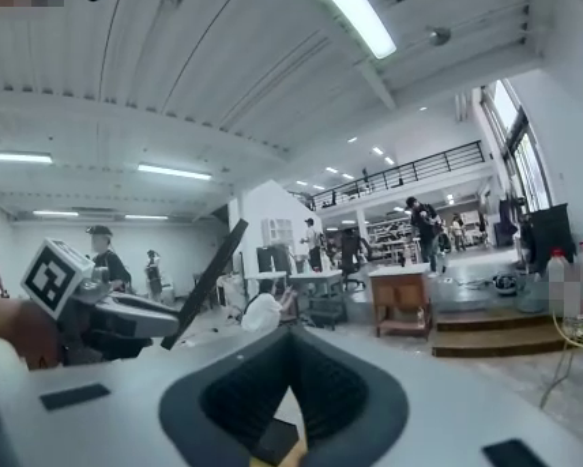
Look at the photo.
From where the picture was taken, the point at column 270, row 225 is about 5.4 m away.
Measured from the camera, the point at column 147, row 226 is 5.1 m away.
Straight-line distance, the point at column 270, row 225 to the point at column 181, row 266: 2.9 m.
The point at column 229, row 200 has a depth from the camera of 5.1 m.
The vector from the point at column 229, row 200 to the point at column 149, row 214 has a length of 2.4 m.
By my estimate, the point at column 298, row 55 is 1.6 m from the camera.
